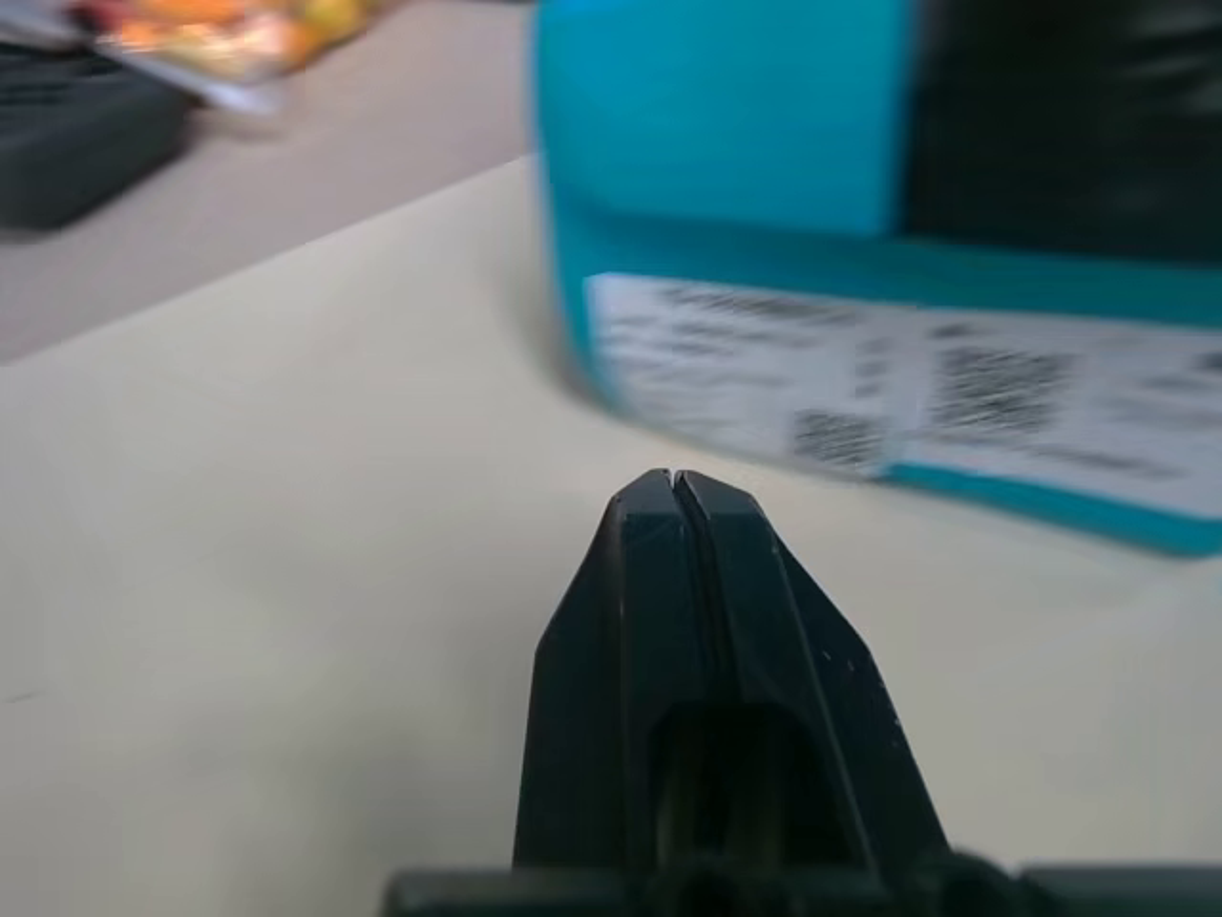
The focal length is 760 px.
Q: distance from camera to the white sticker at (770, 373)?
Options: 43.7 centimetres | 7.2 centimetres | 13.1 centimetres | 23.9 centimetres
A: 13.1 centimetres
